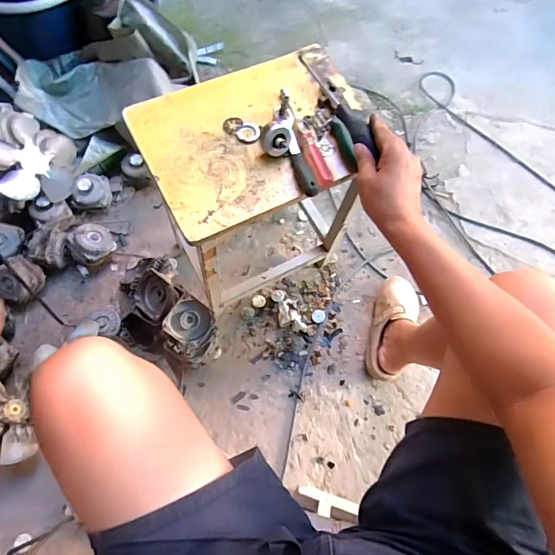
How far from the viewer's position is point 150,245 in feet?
3.181

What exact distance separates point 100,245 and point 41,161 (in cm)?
22.3

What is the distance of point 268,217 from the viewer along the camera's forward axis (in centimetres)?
102.7

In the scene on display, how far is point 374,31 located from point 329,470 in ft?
4.300

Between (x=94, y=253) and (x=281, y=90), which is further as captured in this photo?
(x=94, y=253)

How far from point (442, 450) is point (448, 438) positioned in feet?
0.049

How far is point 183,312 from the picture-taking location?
2.498 feet

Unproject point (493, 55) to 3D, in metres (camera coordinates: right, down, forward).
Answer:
(0.673, -0.695, 1.243)

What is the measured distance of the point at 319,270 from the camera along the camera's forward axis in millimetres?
983

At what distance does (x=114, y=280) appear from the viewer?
0.924 meters

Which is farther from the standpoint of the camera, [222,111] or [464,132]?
[464,132]

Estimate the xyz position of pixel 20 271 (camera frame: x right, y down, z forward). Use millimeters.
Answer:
(-545, -13, 842)

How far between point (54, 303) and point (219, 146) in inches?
23.80

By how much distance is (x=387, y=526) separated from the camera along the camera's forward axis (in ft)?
1.391

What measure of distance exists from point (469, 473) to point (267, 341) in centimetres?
54.2

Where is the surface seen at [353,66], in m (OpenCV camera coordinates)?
(0.237, -0.652, 1.232)

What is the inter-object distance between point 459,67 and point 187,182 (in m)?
1.116

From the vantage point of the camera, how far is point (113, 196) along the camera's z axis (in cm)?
100.1

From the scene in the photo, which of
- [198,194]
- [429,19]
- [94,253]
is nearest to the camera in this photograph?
[198,194]

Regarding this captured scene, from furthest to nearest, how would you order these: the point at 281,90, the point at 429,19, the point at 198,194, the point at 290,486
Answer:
the point at 429,19
the point at 290,486
the point at 281,90
the point at 198,194

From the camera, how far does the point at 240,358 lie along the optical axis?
88.4 centimetres

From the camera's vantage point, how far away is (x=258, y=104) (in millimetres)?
588

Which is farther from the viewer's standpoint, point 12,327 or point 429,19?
point 429,19
